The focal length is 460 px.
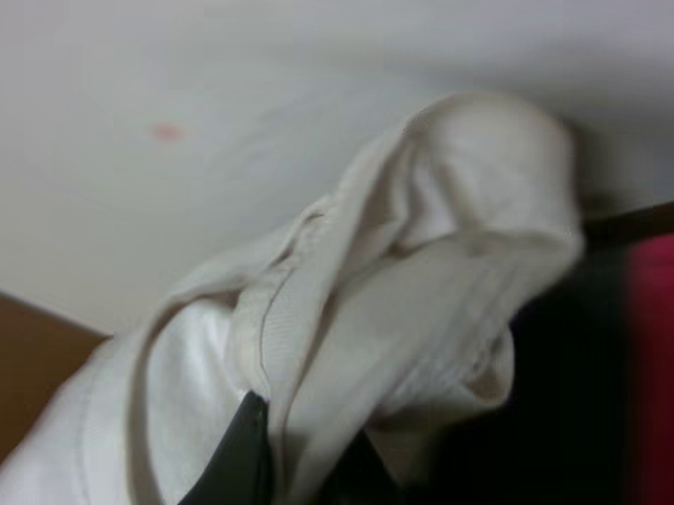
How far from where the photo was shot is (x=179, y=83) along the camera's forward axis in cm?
19.8

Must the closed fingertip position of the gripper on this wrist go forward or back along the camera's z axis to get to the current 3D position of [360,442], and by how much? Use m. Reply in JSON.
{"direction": "back", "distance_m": 0.025}

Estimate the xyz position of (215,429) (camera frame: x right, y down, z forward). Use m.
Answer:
(-0.044, 0.065, 0.162)

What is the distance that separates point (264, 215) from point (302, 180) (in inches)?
1.71

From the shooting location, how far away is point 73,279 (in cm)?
39.2

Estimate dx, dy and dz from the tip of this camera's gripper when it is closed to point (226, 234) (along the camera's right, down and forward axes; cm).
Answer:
(-6.5, -4.6, 20.9)

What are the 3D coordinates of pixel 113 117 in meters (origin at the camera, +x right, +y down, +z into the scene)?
(-0.112, -0.068, 0.219)

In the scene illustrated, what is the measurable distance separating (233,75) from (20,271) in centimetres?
32.4

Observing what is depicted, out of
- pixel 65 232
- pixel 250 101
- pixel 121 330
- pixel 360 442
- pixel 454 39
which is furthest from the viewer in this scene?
pixel 121 330

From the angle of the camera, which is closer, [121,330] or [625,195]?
[625,195]

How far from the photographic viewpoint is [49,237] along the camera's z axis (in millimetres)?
329

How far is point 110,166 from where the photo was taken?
0.251m

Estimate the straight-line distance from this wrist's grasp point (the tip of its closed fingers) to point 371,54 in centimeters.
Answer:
14.3

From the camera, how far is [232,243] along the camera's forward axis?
314 mm

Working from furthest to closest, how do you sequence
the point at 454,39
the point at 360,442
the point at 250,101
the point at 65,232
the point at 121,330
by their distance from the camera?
the point at 121,330
the point at 65,232
the point at 250,101
the point at 454,39
the point at 360,442

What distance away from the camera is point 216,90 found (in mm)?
200

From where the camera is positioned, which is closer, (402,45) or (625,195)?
(402,45)

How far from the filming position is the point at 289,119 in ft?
0.698

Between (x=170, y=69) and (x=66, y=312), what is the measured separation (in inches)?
14.81

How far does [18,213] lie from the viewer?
30.3 centimetres

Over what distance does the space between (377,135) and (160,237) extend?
18.0cm

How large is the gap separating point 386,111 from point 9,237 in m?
0.312

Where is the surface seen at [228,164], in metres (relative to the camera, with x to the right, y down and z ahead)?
(-0.059, -0.047, 0.242)

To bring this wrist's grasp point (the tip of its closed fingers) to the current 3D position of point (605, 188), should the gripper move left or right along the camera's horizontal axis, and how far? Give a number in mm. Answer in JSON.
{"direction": "right", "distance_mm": 141}

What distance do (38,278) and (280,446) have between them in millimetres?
414

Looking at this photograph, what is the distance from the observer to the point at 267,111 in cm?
20.9

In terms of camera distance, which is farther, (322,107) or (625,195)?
(625,195)
